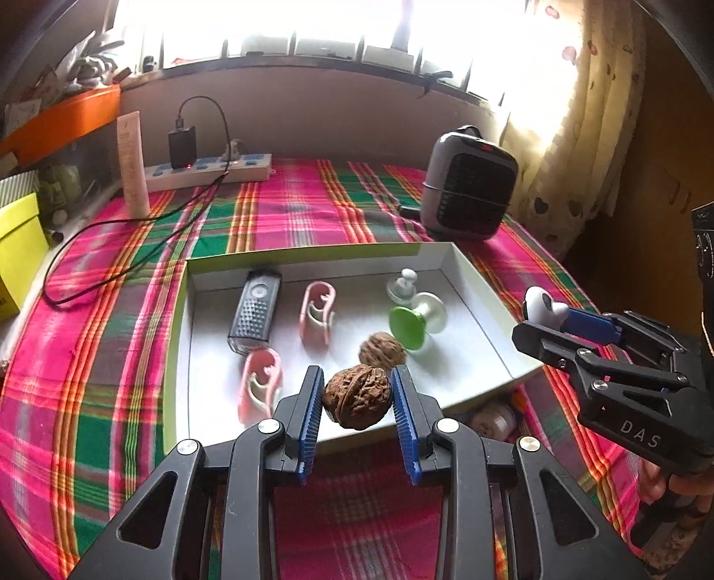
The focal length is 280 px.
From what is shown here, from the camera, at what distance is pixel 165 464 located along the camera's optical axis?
5.4 centimetres

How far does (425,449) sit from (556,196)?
0.837 meters

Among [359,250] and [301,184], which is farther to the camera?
[301,184]

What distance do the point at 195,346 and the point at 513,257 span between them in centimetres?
39.2

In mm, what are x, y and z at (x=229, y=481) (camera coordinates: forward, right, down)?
(54, -32, 45)

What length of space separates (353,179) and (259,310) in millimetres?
342

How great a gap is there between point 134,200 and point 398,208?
36.1 cm

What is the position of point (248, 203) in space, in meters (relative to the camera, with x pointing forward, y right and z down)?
(0.313, -0.137, -0.126)

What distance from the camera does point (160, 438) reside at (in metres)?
0.120

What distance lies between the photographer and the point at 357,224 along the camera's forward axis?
317mm

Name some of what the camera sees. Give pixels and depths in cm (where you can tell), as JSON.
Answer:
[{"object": "cream tube", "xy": [133, 165]}, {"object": "green-and-white suction hook", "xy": [417, 319], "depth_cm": 18.0}, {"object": "shallow white box", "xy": [464, 268], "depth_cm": 24.0}, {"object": "clear knob", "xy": [403, 286]}, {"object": "brown walnut", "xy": [357, 396], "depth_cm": 10.3}, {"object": "black grater", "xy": [255, 310], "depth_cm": 17.2}]

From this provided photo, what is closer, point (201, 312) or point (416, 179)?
point (201, 312)

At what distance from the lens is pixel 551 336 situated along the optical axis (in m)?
0.116

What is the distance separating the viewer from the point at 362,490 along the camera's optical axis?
0.127m

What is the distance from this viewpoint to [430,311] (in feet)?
0.636

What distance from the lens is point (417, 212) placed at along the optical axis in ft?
1.164

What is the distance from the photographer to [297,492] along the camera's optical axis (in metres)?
0.120

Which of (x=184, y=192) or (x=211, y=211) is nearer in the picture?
(x=211, y=211)
